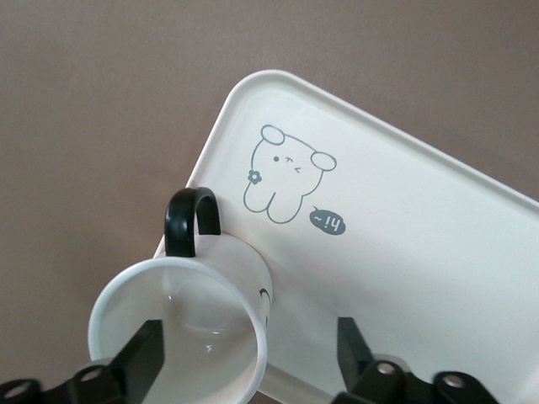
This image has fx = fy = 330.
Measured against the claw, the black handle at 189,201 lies left.
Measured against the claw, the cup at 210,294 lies left.
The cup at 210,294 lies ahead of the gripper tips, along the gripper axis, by 8 cm.
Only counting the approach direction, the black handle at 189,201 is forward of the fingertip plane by 2 cm.
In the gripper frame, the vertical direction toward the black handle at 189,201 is up.
